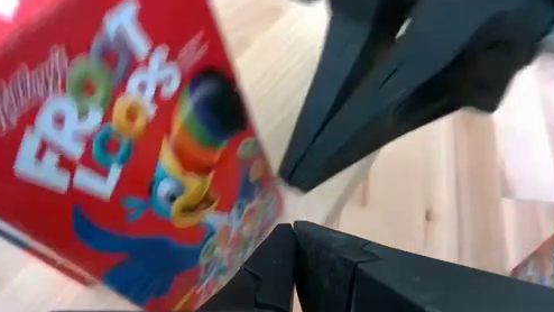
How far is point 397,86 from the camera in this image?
0.399 feet

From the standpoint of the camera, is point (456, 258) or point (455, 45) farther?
point (456, 258)

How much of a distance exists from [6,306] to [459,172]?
14.03 inches

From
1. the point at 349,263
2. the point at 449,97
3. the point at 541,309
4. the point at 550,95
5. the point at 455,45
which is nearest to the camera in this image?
the point at 541,309

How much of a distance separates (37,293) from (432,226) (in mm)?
291

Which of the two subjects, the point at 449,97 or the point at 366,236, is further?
the point at 366,236

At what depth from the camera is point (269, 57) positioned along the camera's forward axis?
0.253 metres

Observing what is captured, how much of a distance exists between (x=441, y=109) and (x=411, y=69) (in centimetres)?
3.5

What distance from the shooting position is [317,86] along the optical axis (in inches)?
5.17

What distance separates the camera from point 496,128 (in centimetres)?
37.3

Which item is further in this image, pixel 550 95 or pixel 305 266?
pixel 550 95

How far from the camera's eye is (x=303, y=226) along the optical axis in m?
0.098

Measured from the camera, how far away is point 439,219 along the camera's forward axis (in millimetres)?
320

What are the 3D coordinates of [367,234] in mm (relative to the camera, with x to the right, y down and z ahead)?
(79, 69, 321)

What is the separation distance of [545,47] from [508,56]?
0.012 metres

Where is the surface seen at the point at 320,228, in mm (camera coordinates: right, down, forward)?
(11, 19, 96)

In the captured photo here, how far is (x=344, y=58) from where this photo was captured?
0.427 ft

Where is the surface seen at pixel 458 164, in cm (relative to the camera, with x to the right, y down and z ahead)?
(17.1, 0.8, 35.2)

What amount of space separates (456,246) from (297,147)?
0.771 ft

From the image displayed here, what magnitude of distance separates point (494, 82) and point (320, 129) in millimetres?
66

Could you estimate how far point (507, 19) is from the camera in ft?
0.359

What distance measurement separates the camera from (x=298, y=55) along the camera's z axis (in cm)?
24.9

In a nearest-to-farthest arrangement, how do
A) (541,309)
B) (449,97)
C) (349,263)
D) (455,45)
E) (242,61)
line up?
(541,309), (349,263), (455,45), (449,97), (242,61)
